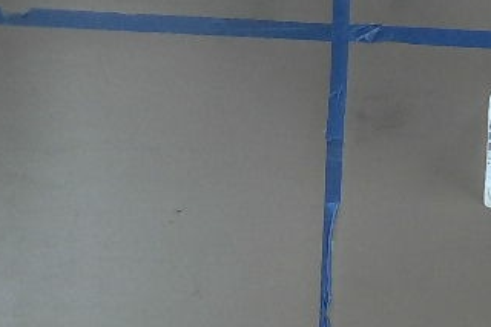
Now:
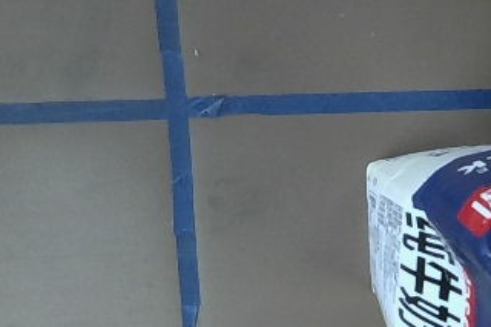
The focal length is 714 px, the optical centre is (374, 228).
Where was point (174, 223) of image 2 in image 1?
[327, 130]
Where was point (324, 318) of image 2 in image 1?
[441, 223]
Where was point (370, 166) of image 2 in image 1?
out of view
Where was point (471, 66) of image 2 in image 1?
out of view
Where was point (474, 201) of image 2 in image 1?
out of view
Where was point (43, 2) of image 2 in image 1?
out of view
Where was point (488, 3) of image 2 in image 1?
out of view
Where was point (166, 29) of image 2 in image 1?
out of view
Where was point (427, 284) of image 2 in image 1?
out of view
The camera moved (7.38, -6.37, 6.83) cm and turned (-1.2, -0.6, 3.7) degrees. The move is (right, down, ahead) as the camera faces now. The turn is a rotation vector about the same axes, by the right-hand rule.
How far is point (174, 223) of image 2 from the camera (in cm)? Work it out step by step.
Match in image 1: (327, 130)
Lens distortion: small
Without the rotation = (327, 130) rotated by (1.2, 0.6, -3.7) degrees = (328, 118)
Shift in x = 328 - 174 = 154 px
Pixels from centre = 328 - 374 = -46 px
Depth = (focal length * move right - pixels from centre * move ahead) / shift = (714 * 7.38 - (-46) * 6.83) / 154 = (5269.32 - (-314.18)) / 154 = 5583.5 / 154 = 36.3 cm
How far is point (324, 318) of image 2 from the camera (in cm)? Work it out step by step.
Match in image 1: (441, 223)
Lens distortion: small
Without the rotation = (441, 223) rotated by (1.2, 0.6, -3.7) degrees = (448, 203)
Shift in x = 448 - 324 = 124 px
Pixels from centre = 448 - 374 = 74 px
Depth = (focal length * move right - pixels from centre * move ahead) / shift = (714 * 7.38 - 74 * 6.83) / 124 = (5269.32 - 505.42) / 124 = 4763.9 / 124 = 38.4 cm
